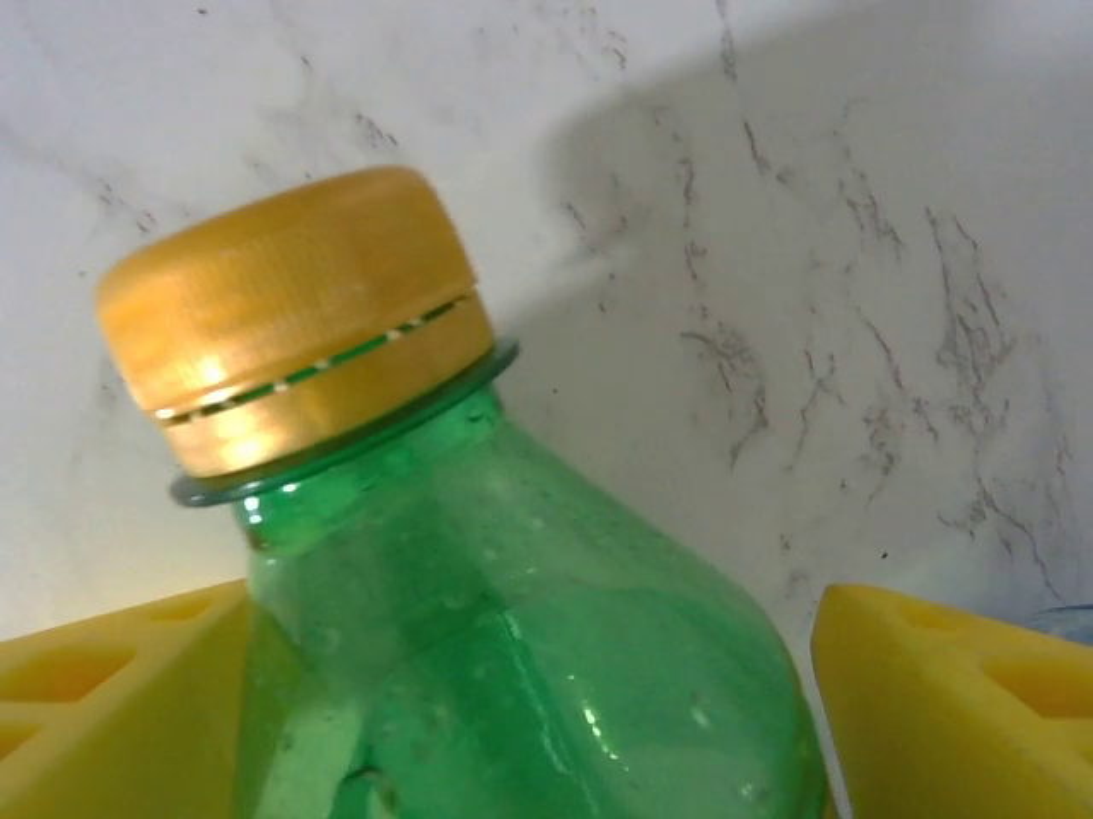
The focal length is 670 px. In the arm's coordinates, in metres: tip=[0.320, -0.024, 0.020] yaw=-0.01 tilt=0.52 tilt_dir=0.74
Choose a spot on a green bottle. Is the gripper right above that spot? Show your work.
Green bottle: at (484, 644)
Going straight down, the gripper lands at: (551, 614)
Error right in the picture: about -0.015 m
Error up in the picture: about 0.009 m (measured parallel to the ground, though from here the point appears below the landing spot)
Picture right, in the arm's axes = (cos(yaw), sin(yaw)) = (cos(-0.01), sin(-0.01)) = (1.000, -0.010)
Picture up, in the arm's axes = (-sin(yaw), cos(yaw)) = (0.010, 1.000)
Move = error right * picture right + error up * picture up = -0.015 * (1.000, -0.010) + 0.009 * (0.010, 1.000) = (-0.015, 0.009) m
Goal = tip + move = (0.320, -0.024) + (-0.015, 0.009) = (0.305, -0.015) m
Distance to move = sqrt((-0.015)^2 + 0.009^2) = 0.017 m
Lined up (within 0.02 m)? 0.017 < 0.02, so yes
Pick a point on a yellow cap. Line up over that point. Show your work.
Yellow cap: at (270, 328)
Going straight down, the gripper lands at: (551, 614)
Error right in the picture: about -0.034 m
Error up in the picture: about 0.042 m
Picture right, in the arm's axes = (cos(yaw), sin(yaw)) = (cos(-0.01), sin(-0.01)) = (1.000, -0.010)
Picture up, in the arm's axes = (-sin(yaw), cos(yaw)) = (0.010, 1.000)
Move = error right * picture right + error up * picture up = -0.034 * (1.000, -0.010) + 0.042 * (0.010, 1.000) = (-0.034, 0.042) m
Goal = tip + move = (0.320, -0.024) + (-0.034, 0.042) = (0.286, 0.018) m
Distance to move = sqrt((-0.034)^2 + 0.042^2) = 0.054 m
Lined up to begin with (within 0.02 m)? 0.054 >= 0.02, so no
